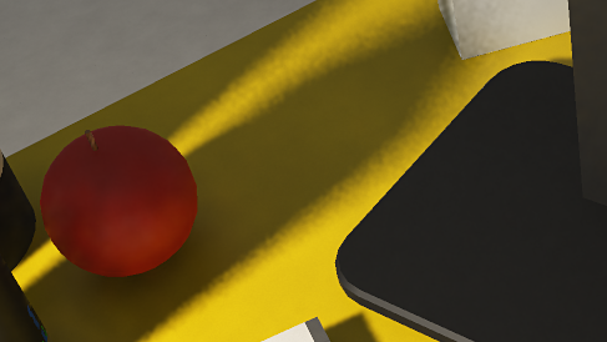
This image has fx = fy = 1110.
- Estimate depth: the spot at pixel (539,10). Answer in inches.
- 22.2 inches
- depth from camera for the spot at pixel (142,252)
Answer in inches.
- 19.1 inches
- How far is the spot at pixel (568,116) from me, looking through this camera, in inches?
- 20.3 inches
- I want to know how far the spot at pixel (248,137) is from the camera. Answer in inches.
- 22.5 inches
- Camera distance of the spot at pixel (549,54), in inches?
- 22.3 inches
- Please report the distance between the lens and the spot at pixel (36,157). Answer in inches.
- 23.6 inches
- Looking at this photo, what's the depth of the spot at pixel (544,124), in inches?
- 20.3 inches
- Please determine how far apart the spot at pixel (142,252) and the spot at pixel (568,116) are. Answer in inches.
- 8.1 inches
